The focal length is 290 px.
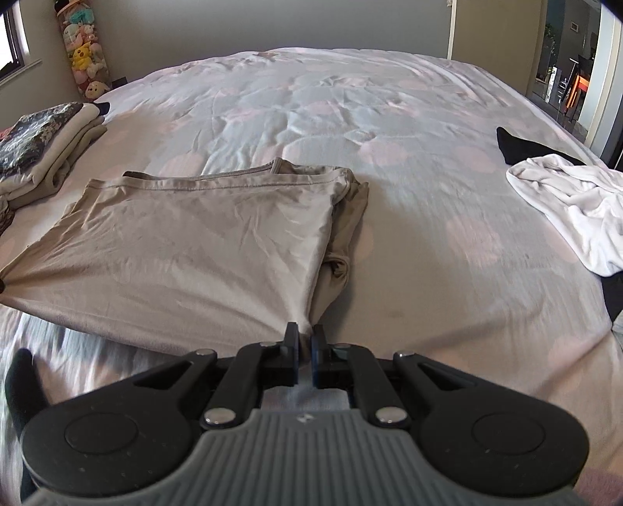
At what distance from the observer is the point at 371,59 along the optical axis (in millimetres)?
781

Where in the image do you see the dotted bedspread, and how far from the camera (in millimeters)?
[351,101], 507 millimeters

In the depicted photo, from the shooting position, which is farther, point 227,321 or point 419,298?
point 419,298

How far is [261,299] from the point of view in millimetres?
199

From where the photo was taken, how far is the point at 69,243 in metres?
0.25

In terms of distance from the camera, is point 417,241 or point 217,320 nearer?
point 217,320

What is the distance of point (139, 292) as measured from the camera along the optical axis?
213mm

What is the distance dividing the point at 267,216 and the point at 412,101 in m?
0.46

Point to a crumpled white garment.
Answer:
(572, 206)

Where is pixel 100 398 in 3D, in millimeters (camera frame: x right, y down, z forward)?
(-51, 33, 52)

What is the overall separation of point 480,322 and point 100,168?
2.065ft

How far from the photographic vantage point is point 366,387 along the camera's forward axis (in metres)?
0.07

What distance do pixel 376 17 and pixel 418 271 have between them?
6.011ft

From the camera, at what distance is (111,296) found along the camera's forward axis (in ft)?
0.68

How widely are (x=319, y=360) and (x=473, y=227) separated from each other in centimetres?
27.8

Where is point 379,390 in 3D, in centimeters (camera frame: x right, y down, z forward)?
(1.8, 3.2, 6.6)

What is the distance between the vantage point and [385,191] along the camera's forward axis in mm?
330

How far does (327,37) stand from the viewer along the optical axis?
1.42 m

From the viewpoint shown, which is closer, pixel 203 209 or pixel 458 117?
pixel 203 209
